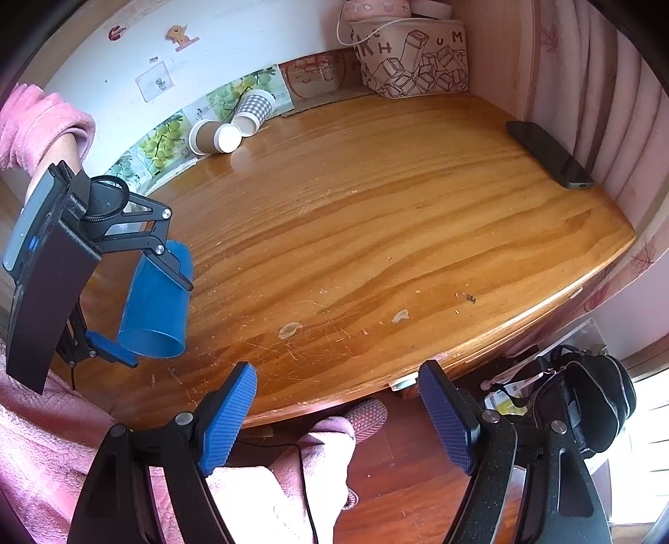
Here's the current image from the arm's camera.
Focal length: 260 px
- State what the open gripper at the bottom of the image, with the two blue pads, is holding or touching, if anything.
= It isn't holding anything; the space between its two pads is empty.
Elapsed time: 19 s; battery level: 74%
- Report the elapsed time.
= The elapsed time is 19 s.
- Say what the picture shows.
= It shows a wooden table with several cups and a basket on it, with a person in pink on the left using a gripper device and another gripper's jaws in the foreground.
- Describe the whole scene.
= A wooden table stands against a wall with stickers on it, beside pink curtains, with two patterned paper cups lying near the back, a basket and a dark phone-like object on top. On the left, a person in fluffy pink clothing has a hand-held gripper device by a blue cup. Black gripper jaws with blue pads reach in from the bottom, and a black bag sits at the lower right.
- Compare the depth of the cup seen at (157, 304) and the wooden tabletop seen at (376, 234). Which is farther?
= wooden tabletop
